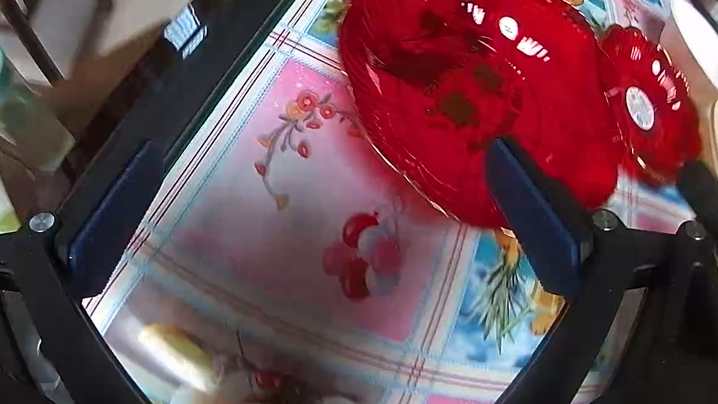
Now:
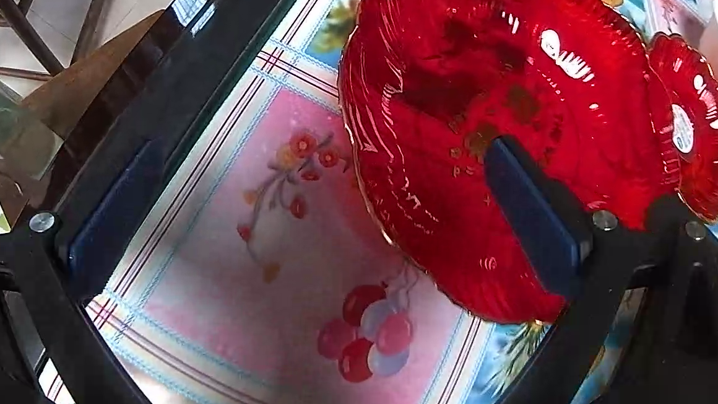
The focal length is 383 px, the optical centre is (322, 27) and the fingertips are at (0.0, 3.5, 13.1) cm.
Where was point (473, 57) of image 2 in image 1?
[444, 41]
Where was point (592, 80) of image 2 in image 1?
[549, 63]
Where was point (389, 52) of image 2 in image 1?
[374, 35]
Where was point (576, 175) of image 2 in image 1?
[538, 138]
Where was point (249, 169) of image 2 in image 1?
[264, 119]
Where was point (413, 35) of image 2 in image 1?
[393, 22]
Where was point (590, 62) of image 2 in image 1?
[548, 48]
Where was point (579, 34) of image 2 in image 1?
[536, 24]
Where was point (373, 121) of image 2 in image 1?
[363, 86]
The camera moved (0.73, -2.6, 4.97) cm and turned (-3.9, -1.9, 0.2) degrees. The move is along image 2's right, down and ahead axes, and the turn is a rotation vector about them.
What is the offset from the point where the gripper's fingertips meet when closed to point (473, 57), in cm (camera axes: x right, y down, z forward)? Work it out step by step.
Match in image 1: (444, 41)
Lens distortion: small
With the camera's turn undone = (444, 41) rotated by (3.9, 1.9, -0.2) degrees = (458, 14)
Shift in y = 14 − 57 = -43 px
Pixels from centre = 14 − 27 = -13 px
Depth = (focal length × move down − pixels from centre × move ahead) ÷ shift = (383 × (-2.6) − (-13) × 4.97) ÷ (-43) = (-995.8 − (-64.61)) ÷ (-43) = -931.19 ÷ (-43) = 21.7 cm
Right of the camera ≈ 9.1 cm
Down from the camera ≈ 1.8 cm
Offset = (right, down, depth) − fingertips = (9.1, 1.8, 21.7) − (0.0, 3.5, 13.1) = (9.1, -1.7, 8.6) cm
Between the fingers? no
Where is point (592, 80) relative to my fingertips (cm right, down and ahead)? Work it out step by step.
Match in image 1: (549, 63)
Lens distortion: too large to triangulate
Depth ≈ 20.5 cm
Right of the camera ≈ 17.9 cm
Down from the camera ≈ 3.5 cm
Offset = (right, down, depth) − fingertips = (17.9, 3.5, 20.5) − (0.0, 3.5, 13.1) = (17.9, 0.0, 7.4) cm
Between the fingers? no
